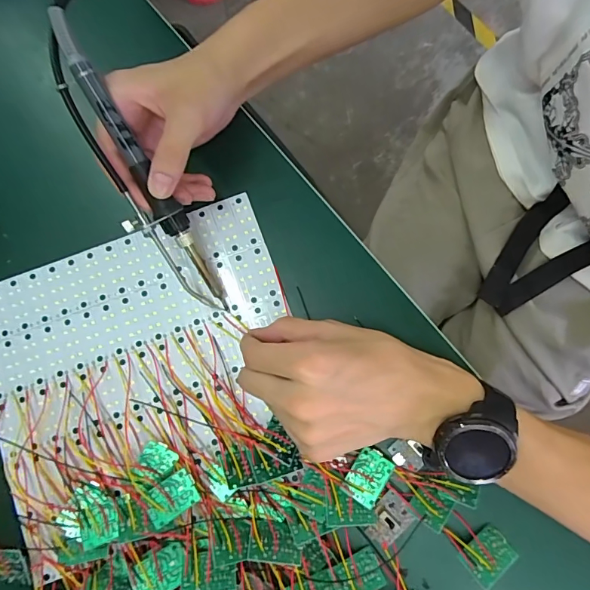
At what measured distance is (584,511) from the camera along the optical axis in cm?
24.3

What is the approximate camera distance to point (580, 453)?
0.246m

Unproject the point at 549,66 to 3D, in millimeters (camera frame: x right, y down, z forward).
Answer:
(219, -195, 351)

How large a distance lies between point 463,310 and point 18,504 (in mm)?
466

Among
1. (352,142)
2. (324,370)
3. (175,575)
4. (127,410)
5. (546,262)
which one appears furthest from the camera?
(352,142)

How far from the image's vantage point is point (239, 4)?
49.15 inches

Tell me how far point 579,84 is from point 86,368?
43.4 centimetres

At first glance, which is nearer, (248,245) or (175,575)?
(175,575)

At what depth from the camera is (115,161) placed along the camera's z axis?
30.5 cm

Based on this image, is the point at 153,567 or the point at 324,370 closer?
the point at 324,370

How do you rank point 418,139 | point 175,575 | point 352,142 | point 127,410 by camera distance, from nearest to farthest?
point 175,575 < point 127,410 < point 418,139 < point 352,142

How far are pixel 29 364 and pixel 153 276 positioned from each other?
0.379ft

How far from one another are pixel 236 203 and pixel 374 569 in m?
0.295

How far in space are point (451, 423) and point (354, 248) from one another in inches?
6.45

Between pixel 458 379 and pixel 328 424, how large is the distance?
0.088m

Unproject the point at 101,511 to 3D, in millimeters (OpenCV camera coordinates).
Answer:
(-134, 152, 303)

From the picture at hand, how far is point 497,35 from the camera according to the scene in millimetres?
1198

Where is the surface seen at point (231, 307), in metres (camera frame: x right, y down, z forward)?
(-0.049, 0.010, 0.338)

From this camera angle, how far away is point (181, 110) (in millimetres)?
292

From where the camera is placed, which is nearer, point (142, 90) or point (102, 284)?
point (142, 90)

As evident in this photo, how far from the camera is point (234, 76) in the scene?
12.59 inches

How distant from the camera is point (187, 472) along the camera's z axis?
30.7cm

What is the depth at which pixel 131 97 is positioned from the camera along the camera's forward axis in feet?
0.983
